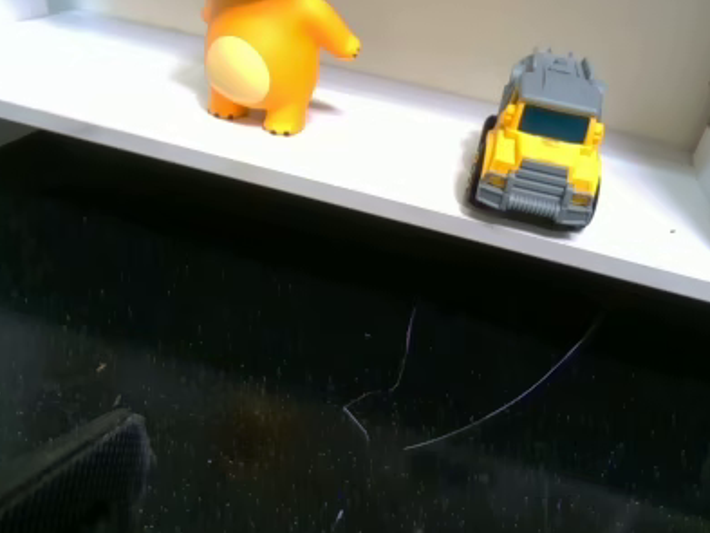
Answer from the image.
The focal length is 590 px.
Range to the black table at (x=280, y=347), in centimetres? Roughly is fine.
34 cm
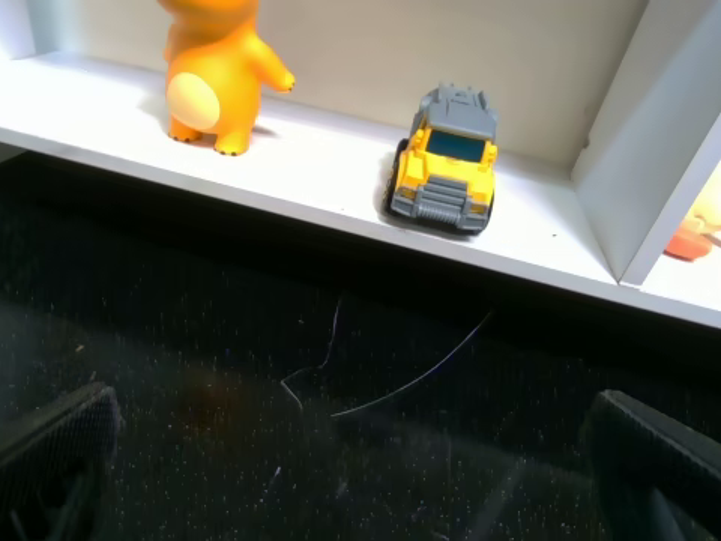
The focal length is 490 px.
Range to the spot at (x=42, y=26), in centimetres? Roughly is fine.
46 cm
